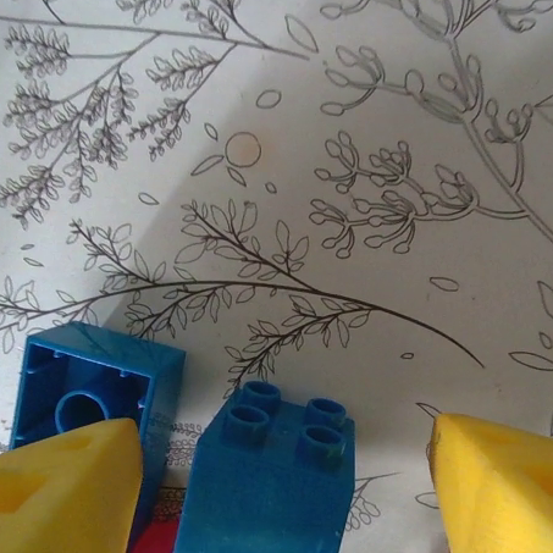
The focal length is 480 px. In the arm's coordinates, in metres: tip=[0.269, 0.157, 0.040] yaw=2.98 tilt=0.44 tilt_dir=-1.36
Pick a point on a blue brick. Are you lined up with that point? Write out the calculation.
Blue brick: at (271, 486)
Spot straight below the gripper: (288, 436)
Error right in the picture ≈ -0.002 m
Error up in the picture ≈ -0.007 m
Picture right, in the arm's axes = (cos(yaw), sin(yaw)) = (cos(2.98), sin(2.98)) = (-0.987, 0.161)
Picture up, in the arm's axes = (-sin(yaw), cos(yaw)) = (-0.161, -0.987)
Move = error right × picture right + error up × picture up = -0.002 × (-0.987, 0.161) + (-0.007) × (-0.161, -0.987) = (0.003, 0.007) m
Target = tip + move = (0.269, 0.157) + (0.003, 0.007) = (0.272, 0.164) m
Distance to move = √(0.003² + 0.007²) = 0.008 m
Lined up (within 0.02 m)? 0.008 < 0.02, so yes
